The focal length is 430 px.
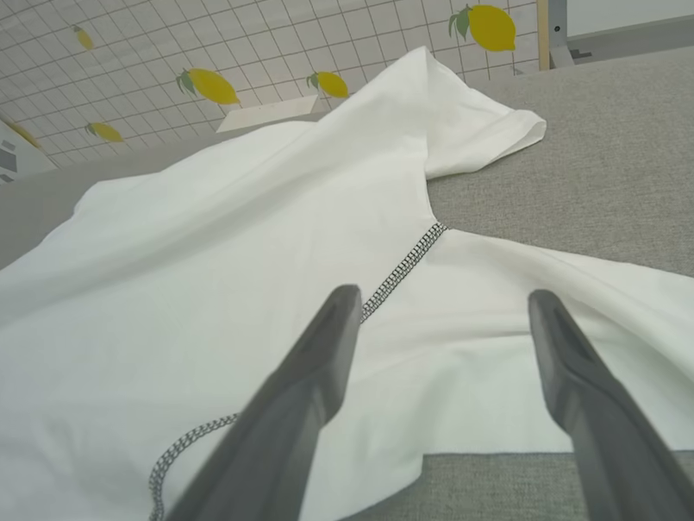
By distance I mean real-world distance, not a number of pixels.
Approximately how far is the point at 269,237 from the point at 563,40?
91.3 centimetres

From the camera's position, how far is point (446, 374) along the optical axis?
0.602 feet

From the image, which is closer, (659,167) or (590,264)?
(590,264)

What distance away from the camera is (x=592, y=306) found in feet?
0.558

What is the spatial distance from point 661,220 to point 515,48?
0.693 metres

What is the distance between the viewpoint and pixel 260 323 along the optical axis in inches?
9.62

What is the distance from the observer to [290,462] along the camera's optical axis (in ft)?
0.231

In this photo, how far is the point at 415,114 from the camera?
27.8 cm

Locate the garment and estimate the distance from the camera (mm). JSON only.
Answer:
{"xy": [221, 254], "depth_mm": 290}

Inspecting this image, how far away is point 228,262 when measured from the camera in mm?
283

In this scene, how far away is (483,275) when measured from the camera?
0.682ft

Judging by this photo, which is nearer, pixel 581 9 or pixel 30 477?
pixel 30 477

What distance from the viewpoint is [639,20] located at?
2.597 feet

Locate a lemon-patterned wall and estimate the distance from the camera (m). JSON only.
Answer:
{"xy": [221, 29], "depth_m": 0.868}

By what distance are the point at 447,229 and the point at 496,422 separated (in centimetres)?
11.1

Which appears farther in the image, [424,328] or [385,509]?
[424,328]

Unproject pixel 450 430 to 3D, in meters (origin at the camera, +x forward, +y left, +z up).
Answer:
(0.169, -0.042, -0.070)

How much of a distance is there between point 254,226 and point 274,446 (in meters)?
0.234

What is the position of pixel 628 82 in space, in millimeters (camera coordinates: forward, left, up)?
(276, -203, 130)
